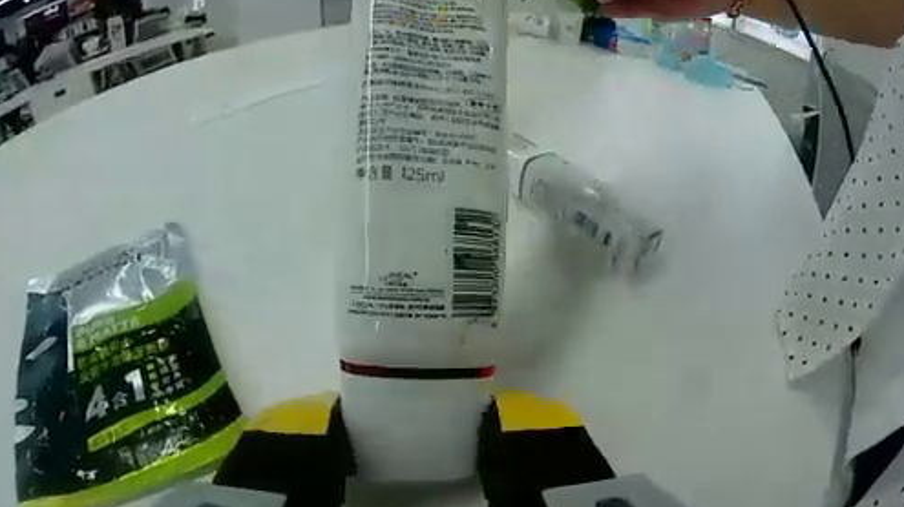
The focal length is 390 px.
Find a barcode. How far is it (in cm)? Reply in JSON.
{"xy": [475, 228], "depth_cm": 10.1}
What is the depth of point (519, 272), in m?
0.174
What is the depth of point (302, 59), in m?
0.616
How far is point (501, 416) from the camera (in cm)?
8.7
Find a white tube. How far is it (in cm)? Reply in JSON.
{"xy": [422, 183], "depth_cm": 10.1}
